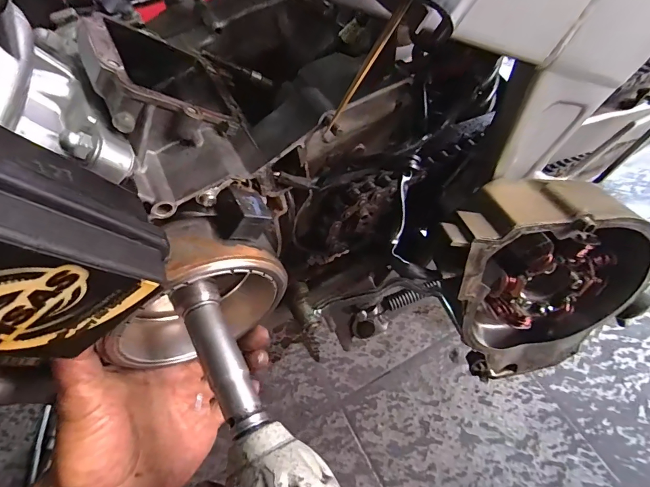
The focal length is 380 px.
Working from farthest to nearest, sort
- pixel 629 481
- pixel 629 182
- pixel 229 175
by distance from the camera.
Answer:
pixel 629 182
pixel 629 481
pixel 229 175

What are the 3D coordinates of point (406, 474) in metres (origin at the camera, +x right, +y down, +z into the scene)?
(0.117, 0.334, 0.546)

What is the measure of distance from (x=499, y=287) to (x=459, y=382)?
1.328ft

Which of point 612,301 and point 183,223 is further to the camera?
point 612,301

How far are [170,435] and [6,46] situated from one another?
0.236m

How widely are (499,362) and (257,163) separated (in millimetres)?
252

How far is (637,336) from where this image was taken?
631 mm

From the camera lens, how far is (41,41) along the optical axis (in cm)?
21.8

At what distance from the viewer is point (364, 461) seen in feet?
1.827

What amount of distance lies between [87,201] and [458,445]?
0.601m

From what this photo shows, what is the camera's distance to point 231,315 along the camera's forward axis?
0.941 feet

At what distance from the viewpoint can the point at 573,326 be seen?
311mm

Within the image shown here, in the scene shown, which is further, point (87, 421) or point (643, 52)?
point (643, 52)

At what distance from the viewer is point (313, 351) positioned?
0.645 m

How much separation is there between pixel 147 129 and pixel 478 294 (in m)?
0.216

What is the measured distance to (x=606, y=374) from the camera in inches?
23.59

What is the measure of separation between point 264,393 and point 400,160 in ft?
1.640

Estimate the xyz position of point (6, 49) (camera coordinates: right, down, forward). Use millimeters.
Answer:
(-131, -80, 156)

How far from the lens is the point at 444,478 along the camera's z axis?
0.540 m

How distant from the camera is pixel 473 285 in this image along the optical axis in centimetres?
23.5

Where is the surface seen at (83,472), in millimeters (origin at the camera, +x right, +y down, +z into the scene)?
(-131, 125, 206)

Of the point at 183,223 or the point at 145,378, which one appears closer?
the point at 183,223

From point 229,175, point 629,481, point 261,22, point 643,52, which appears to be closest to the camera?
point 229,175
